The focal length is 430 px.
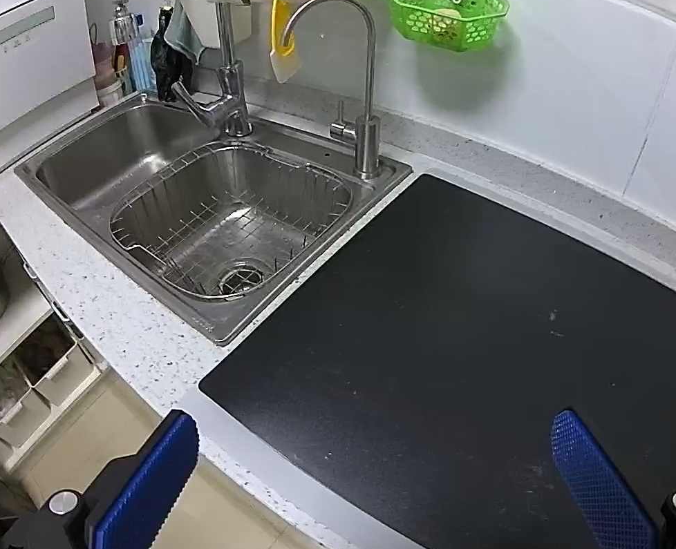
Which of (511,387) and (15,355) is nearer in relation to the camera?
(511,387)

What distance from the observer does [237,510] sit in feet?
3.320

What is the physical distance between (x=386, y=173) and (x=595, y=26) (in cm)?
37.0

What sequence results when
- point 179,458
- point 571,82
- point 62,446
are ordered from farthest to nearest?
point 62,446 → point 571,82 → point 179,458

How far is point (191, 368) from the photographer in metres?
0.396

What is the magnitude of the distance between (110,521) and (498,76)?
613mm

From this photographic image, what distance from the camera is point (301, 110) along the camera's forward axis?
2.502 feet

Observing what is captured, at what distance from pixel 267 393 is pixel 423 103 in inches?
19.13

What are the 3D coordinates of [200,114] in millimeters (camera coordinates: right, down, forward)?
(-232, -267, 647)

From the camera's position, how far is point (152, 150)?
95.3 centimetres

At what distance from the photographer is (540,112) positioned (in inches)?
19.87

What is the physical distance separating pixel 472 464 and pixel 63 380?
1.284 m

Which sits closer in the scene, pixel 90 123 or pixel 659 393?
pixel 659 393

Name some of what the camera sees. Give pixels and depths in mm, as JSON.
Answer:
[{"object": "steel sink", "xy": [207, 199], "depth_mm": 738}, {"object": "green basket", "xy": [445, 13], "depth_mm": 414}, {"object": "black mat", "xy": [483, 372], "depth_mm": 385}]

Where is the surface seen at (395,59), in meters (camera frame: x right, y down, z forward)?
(0.083, -0.333, 0.594)

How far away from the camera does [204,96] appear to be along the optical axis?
88.2 centimetres

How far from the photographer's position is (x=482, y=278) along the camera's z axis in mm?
471

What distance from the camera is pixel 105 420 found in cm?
119.1
